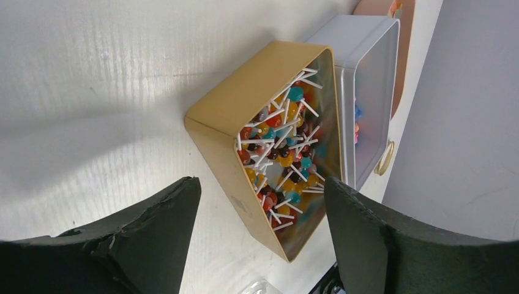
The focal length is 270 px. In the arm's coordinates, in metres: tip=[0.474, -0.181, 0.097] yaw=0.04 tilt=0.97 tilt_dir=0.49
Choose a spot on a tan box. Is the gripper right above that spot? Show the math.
Tan box: at (226, 109)
Going straight down, the gripper lands at: (182, 146)
Offset right in the image ≈ 0.019 m
Offset up in the image ≈ 0.027 m
Image right, in the arm's axes = (cos(yaw), sin(yaw)) = (cos(0.04), sin(0.04)) = (0.999, 0.040)
Image up, in the arm's axes = (-sin(yaw), cos(yaw)) = (-0.040, 0.999)
Move = offset right * image right + offset up * image up = 0.019 * (0.999, 0.040) + 0.027 * (-0.040, 0.999) = (0.018, 0.028) m
New position = tip + move = (0.474, -0.181) + (0.018, 0.028) = (0.492, -0.153) m
Length of the move = sqrt(0.018^2 + 0.028^2) = 0.033 m
Lined up (within 0.02 m)? 0.033 >= 0.02, so no
